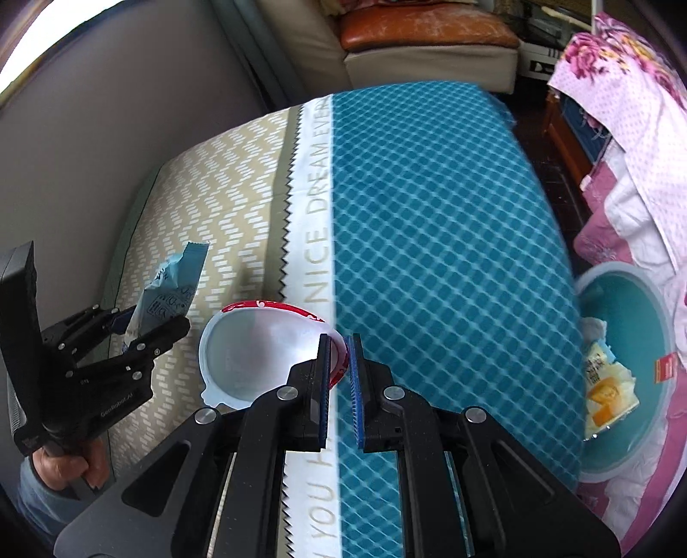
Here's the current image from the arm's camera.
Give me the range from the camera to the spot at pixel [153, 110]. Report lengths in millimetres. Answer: About 417 millimetres from the camera.
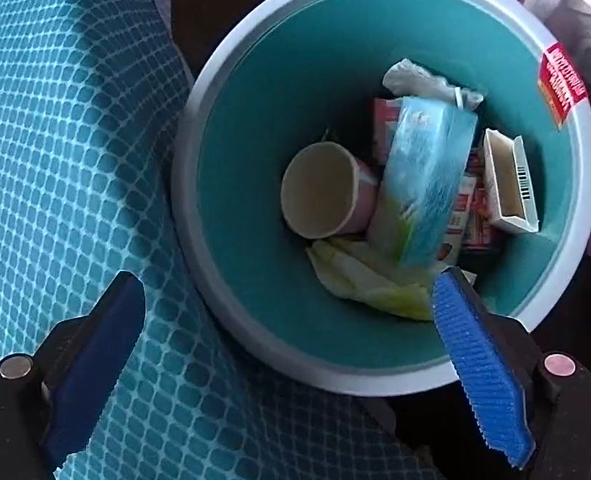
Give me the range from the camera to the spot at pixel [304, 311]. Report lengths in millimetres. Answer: About 291 millimetres from the camera.
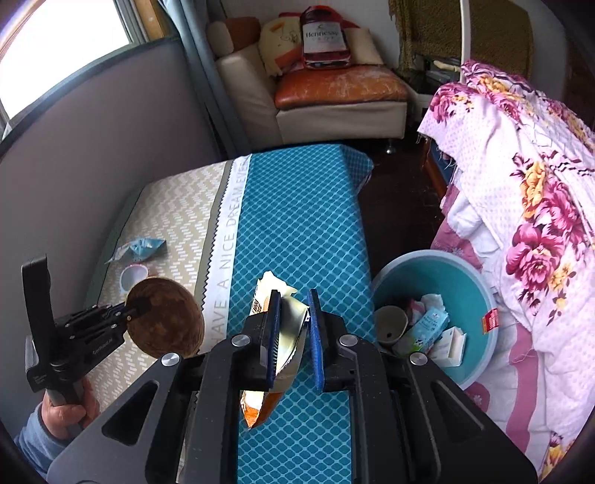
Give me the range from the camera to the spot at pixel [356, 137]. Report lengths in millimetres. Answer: About 1045 millimetres from the camera.
